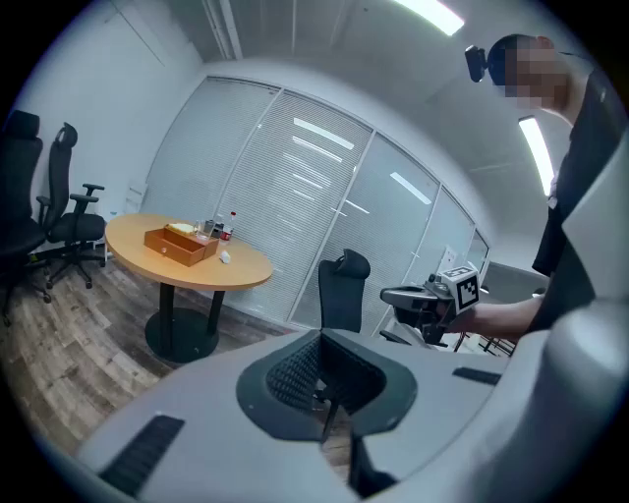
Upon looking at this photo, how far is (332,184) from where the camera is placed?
4.428 ft

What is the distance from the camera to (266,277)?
735mm

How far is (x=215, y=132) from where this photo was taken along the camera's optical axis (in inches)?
42.57

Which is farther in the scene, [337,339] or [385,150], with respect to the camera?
[385,150]

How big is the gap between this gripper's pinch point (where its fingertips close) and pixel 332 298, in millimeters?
765

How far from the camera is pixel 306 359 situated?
0.08 m

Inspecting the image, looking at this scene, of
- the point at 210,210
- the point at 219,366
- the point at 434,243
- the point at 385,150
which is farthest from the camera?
the point at 434,243

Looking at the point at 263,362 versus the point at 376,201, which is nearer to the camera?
the point at 263,362

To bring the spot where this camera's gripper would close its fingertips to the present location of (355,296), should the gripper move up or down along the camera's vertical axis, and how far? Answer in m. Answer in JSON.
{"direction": "down", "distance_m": 0.240}

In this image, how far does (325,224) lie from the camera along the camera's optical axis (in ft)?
4.62

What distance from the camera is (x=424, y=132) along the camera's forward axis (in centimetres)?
135.6

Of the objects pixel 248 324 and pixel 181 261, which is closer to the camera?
pixel 181 261

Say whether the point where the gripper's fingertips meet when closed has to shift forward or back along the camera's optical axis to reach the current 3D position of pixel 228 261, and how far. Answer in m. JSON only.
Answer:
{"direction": "forward", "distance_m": 0.548}

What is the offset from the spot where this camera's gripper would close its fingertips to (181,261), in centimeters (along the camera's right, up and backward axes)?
(-51.5, 2.0, -33.0)

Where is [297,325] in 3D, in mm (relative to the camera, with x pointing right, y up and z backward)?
(-218, -817, -1554)

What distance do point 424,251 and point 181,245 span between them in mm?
2245

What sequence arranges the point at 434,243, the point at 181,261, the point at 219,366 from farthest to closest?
the point at 434,243
the point at 181,261
the point at 219,366

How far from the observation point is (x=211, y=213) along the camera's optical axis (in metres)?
1.23

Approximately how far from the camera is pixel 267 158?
4.011 feet

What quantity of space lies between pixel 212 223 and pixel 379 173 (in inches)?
61.75

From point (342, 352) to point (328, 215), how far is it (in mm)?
1388

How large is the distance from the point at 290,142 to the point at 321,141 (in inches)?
12.16

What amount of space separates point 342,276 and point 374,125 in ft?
5.58

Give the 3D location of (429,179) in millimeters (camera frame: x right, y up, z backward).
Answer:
(1426, 931, -1486)

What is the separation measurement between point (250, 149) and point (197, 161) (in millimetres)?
576

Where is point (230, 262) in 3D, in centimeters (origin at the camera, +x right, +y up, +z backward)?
(-43.5, -5.0, -68.5)

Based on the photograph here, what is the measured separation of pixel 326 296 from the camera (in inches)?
32.24
